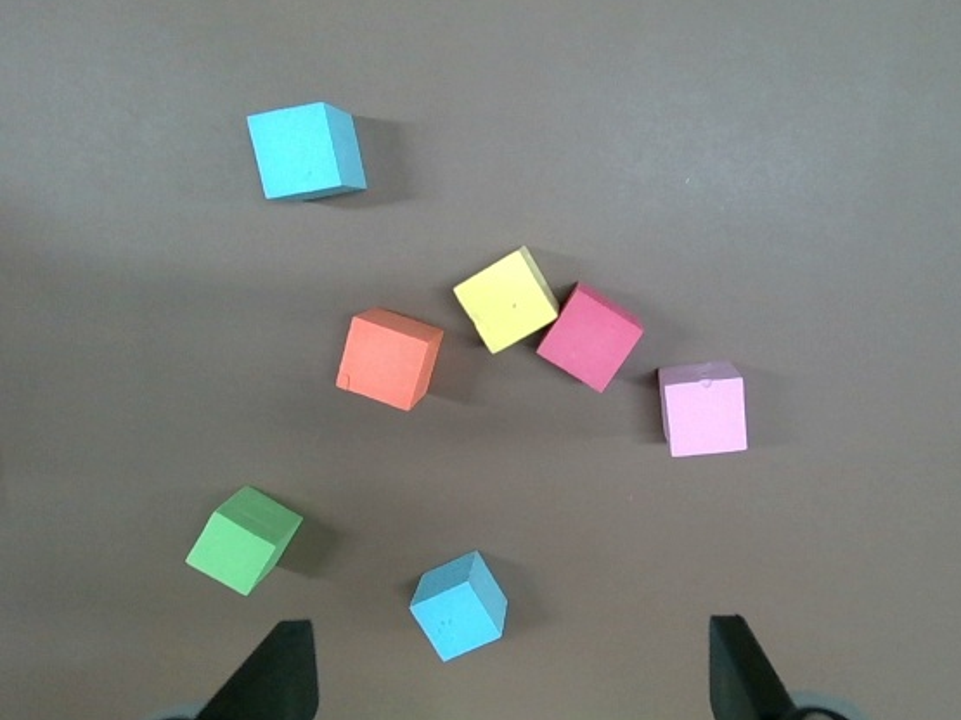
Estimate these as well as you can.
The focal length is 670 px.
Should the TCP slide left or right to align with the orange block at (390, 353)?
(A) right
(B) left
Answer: (B) left
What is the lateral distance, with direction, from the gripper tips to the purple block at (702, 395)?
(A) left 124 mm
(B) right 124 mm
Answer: (B) right 124 mm
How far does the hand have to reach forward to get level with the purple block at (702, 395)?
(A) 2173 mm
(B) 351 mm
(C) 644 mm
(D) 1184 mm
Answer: (B) 351 mm
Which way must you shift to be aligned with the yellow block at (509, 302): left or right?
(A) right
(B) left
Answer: (B) left
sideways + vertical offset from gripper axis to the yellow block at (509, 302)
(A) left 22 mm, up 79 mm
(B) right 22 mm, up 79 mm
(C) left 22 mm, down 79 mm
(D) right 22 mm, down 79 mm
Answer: (A) left 22 mm, up 79 mm
